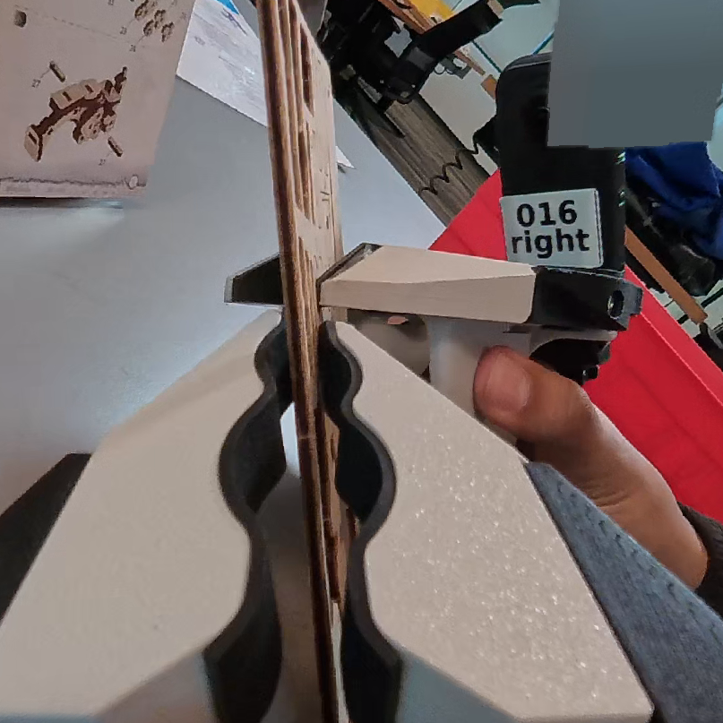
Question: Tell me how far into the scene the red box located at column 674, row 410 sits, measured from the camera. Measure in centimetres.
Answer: 43.0

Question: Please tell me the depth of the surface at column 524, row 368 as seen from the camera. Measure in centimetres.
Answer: 20.8

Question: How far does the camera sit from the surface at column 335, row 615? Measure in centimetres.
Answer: 14.0

